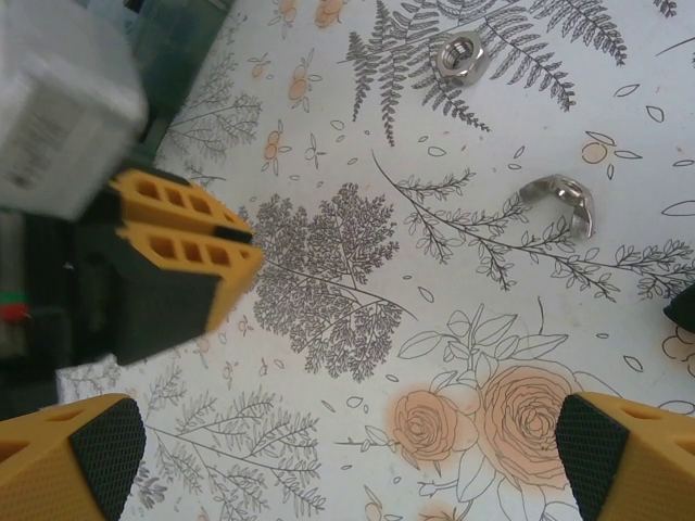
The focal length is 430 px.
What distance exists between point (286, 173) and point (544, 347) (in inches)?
6.06

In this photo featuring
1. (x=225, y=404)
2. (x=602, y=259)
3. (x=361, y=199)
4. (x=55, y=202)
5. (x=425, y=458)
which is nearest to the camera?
(x=55, y=202)

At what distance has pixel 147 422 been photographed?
0.282m

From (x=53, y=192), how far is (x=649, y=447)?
0.465 ft

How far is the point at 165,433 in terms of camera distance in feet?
0.878

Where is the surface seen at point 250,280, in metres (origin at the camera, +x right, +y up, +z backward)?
(-0.043, -0.009, -0.186)

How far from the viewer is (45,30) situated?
88 millimetres

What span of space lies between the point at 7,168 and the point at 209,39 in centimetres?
22.7

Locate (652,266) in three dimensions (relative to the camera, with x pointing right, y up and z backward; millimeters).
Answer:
(92, -2, -128)

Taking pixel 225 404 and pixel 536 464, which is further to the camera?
pixel 225 404

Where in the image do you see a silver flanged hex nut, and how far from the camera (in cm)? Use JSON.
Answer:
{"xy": [456, 54], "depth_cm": 17.4}

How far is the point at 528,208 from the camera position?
0.500 ft

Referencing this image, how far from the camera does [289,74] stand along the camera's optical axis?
0.242 meters

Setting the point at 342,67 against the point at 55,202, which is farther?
the point at 342,67

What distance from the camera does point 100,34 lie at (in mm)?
105

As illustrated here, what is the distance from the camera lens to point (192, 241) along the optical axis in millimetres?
163

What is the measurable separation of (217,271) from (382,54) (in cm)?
12.8

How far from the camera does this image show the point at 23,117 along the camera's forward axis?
3.64 inches
